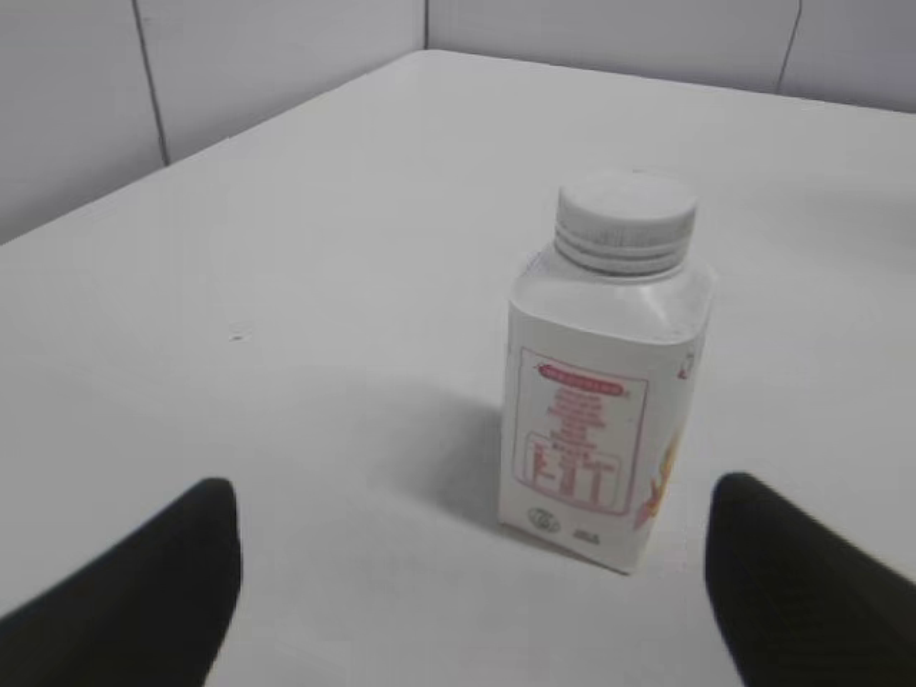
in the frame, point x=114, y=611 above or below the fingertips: Below.
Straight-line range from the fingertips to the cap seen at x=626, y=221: 10 cm.
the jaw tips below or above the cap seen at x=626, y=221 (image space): Below.
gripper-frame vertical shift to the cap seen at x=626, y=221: 3 cm up.
